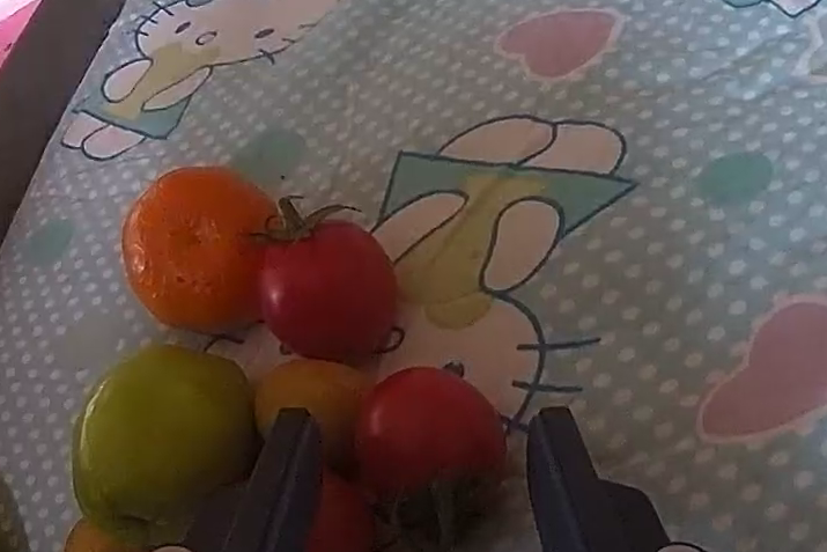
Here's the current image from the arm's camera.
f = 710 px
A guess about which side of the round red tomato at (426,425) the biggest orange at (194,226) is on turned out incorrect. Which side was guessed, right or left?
Right

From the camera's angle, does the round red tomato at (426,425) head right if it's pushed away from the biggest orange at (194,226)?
Yes

